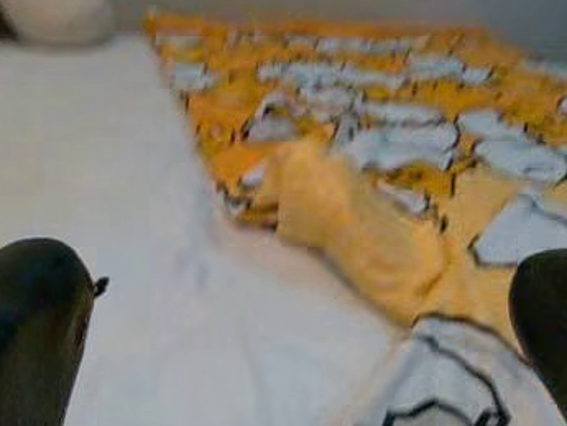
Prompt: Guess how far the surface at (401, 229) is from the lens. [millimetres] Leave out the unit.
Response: 545

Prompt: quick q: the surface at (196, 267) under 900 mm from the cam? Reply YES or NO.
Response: YES

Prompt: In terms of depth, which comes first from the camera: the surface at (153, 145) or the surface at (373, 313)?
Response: surface at (373, 313)

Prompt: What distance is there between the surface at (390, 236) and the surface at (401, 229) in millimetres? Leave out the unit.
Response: 20

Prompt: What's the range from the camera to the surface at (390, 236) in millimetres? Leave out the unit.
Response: 530

